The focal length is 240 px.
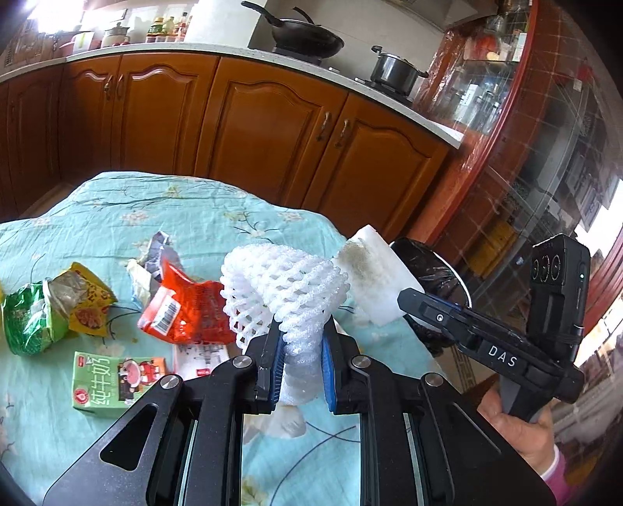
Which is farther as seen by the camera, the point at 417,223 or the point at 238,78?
the point at 417,223

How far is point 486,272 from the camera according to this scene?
39.86 inches

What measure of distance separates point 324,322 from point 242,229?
0.28 meters

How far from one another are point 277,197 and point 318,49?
0.68 meters

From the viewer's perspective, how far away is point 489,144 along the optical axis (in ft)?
1.90

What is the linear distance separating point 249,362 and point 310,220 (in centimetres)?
37.8

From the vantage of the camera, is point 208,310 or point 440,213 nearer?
point 208,310

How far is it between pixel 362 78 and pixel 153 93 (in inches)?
41.64

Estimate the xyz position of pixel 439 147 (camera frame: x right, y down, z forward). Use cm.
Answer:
(54.5, -42.3, 75.2)

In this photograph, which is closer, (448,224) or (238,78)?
(238,78)

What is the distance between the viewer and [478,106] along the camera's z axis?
67.4cm

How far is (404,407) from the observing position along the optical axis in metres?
0.06

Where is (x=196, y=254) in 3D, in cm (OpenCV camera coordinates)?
(-13.2, -0.2, 28.7)

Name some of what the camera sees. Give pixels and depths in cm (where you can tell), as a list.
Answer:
- green milk carton (113, 382): 12.0 cm
- red wrapper (182, 311): 16.0 cm
- white foam fruit net (284, 288)

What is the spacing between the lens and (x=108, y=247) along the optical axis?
0.770 ft

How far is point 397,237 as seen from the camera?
1.07m

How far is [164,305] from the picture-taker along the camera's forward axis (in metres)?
0.16

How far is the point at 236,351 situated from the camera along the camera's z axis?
19.4 centimetres
